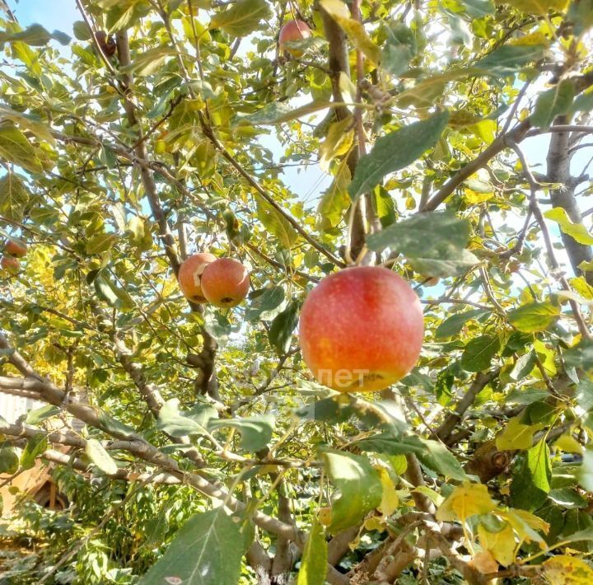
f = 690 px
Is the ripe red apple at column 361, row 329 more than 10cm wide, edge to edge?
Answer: No.
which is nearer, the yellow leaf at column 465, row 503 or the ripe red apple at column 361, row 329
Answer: The ripe red apple is nearer the lens.
